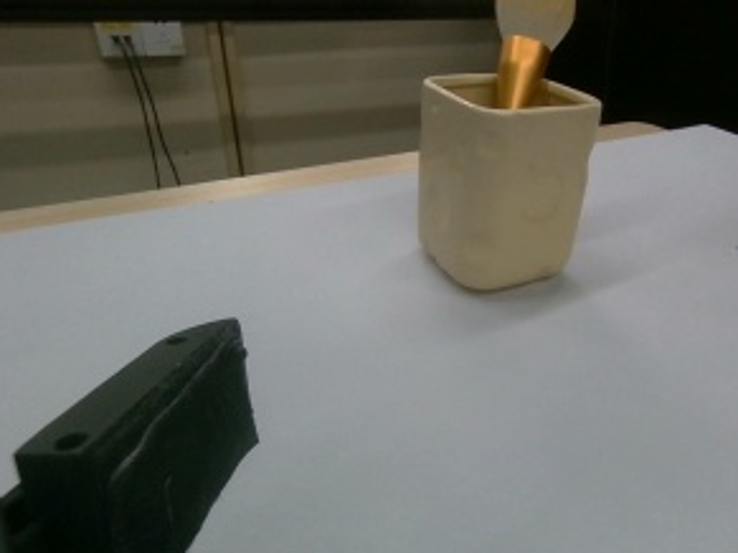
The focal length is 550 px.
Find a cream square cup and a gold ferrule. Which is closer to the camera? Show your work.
Cream square cup: at (503, 158), depth ~ 27.7 cm
Gold ferrule: at (526, 54), depth ~ 32.0 cm
Depths: 27.7 < 32.0
Closer: cream square cup
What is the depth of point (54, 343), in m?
0.268
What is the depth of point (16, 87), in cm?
110.2
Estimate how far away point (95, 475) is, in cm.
5.7
